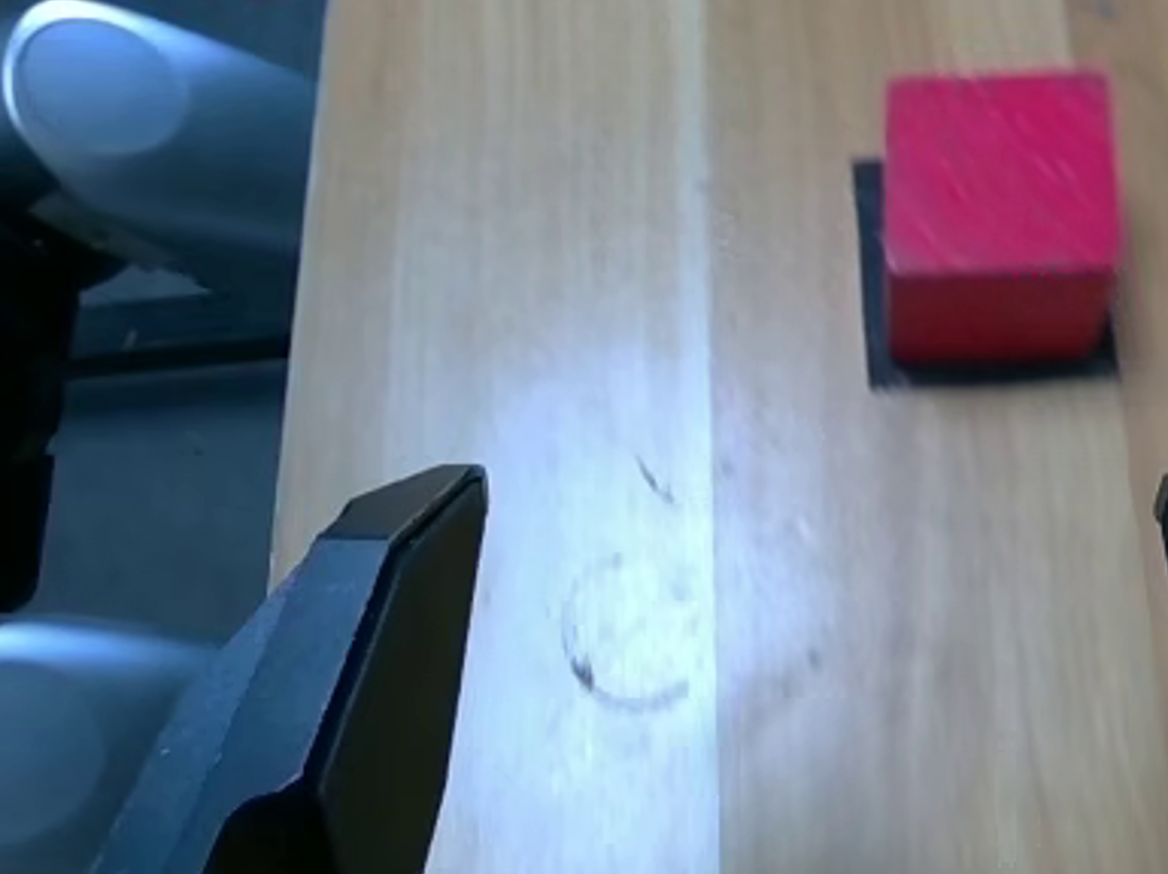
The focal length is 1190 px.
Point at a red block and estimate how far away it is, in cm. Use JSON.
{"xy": [999, 180], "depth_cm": 20.6}
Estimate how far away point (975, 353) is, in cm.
23.3
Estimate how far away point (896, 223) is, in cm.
20.6
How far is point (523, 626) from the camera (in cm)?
23.0
